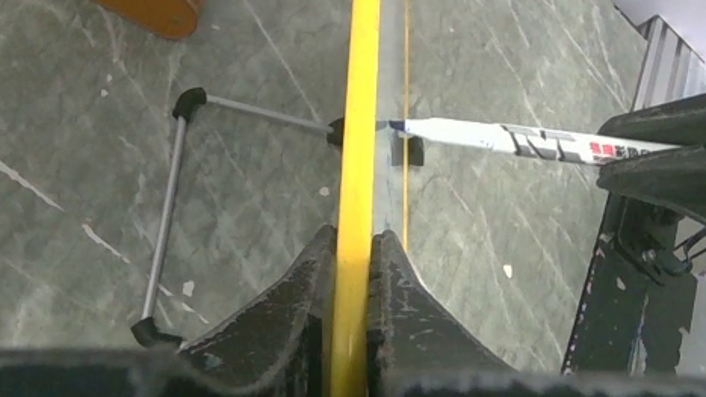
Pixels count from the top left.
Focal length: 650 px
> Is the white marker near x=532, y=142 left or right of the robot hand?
It's right for the white marker near x=532, y=142.
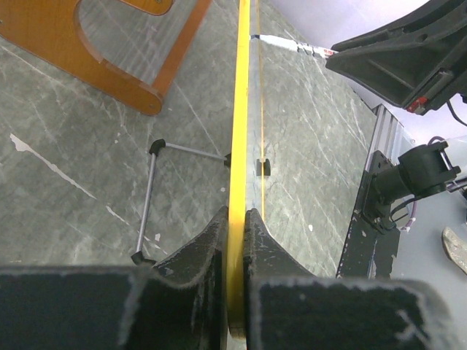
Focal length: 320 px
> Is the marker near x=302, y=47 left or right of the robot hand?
It's right for the marker near x=302, y=47.
